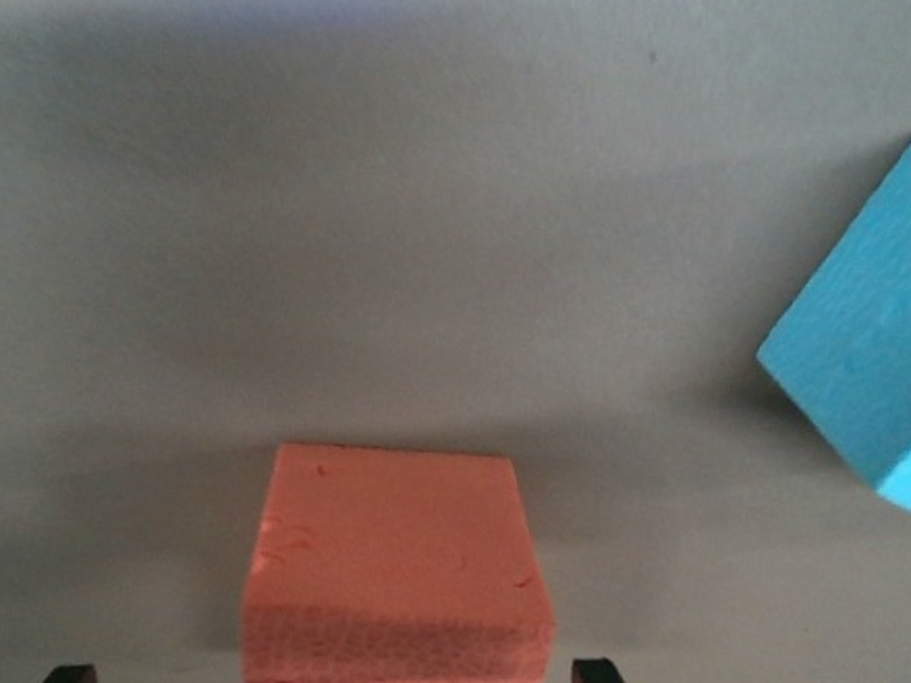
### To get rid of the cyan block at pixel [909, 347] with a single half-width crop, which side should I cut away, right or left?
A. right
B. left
A

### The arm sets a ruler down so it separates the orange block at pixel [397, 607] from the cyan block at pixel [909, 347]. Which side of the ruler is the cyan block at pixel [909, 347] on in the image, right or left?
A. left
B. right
B

